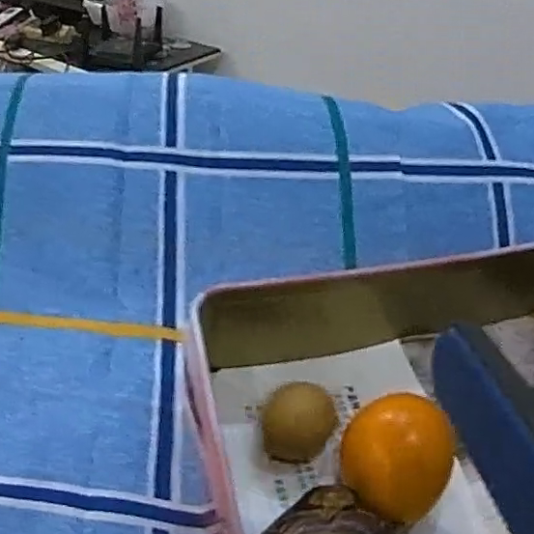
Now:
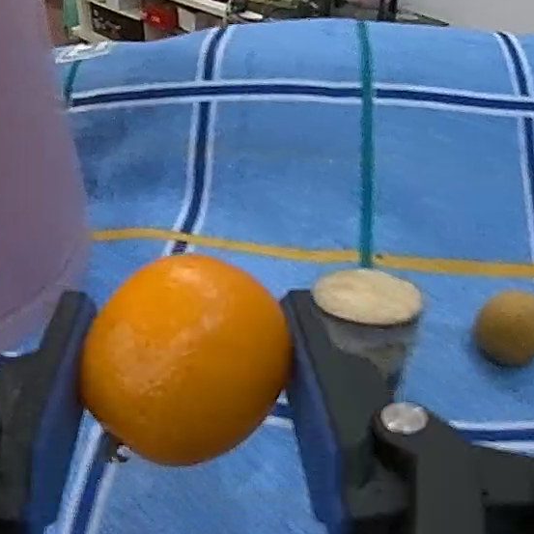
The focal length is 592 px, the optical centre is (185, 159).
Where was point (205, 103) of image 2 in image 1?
out of view
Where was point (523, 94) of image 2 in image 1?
out of view
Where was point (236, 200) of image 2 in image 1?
out of view
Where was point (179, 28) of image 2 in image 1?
out of view
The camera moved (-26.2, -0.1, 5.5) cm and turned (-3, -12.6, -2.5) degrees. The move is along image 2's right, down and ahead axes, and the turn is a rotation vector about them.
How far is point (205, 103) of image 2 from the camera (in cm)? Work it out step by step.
Same point in image 1: out of view, so can't triangulate
Depth by eye ≈ 28.5 cm
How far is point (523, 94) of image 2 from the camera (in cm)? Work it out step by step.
Same point in image 1: out of view, so can't triangulate
Depth by eye ≈ 25.0 cm
